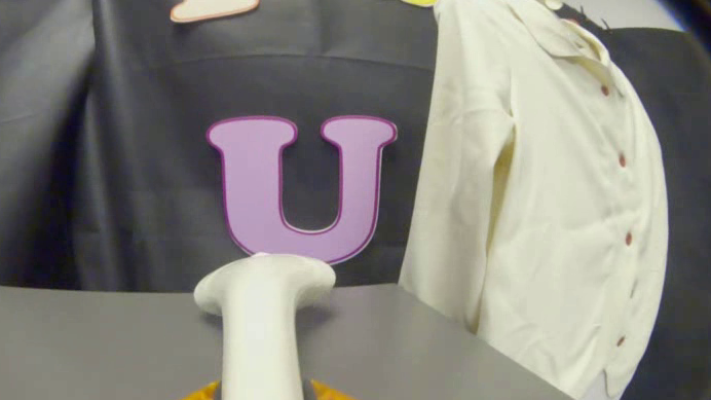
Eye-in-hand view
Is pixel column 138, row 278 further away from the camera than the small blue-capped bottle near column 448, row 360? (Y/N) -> small blue-capped bottle not visible
How far does the camera sit from the grey tabletop near column 17, row 356? Measure in millimetres. No need to be exact. -> 107 mm
dist the cream long-sleeved button-front shirt near column 541, row 192 to pixel column 292, row 56? Measure in millimetres. No need to be exact. -> 487 mm
